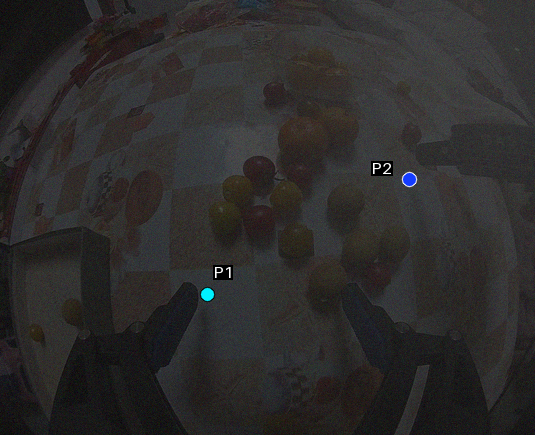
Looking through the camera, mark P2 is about 160 mm away.
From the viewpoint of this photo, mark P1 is 134 mm away.
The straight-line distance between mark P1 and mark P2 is 201 mm.
